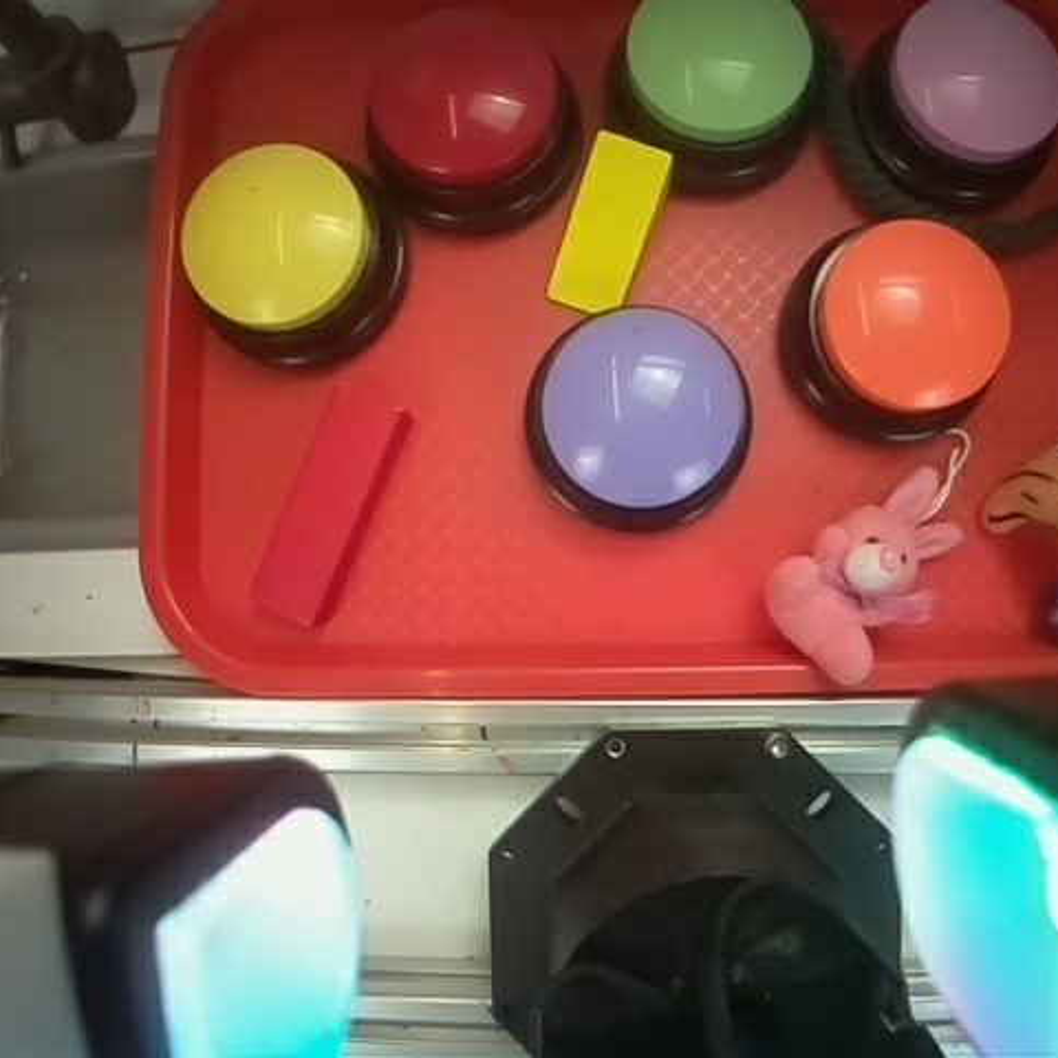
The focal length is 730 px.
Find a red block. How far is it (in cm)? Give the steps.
Location: (329, 503)
Edges: (281, 620), (376, 397)
Size in pixels = sqrt((376 - 281)**2 + (620 - 397)**2) = 242 px
True size ~ 9.5 cm
Distance = focal length * true size / size in pixels = 730 * 9.5 / 242 = 28.7 cm
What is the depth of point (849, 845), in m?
0.277
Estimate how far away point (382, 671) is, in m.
0.285
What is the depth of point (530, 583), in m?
0.296
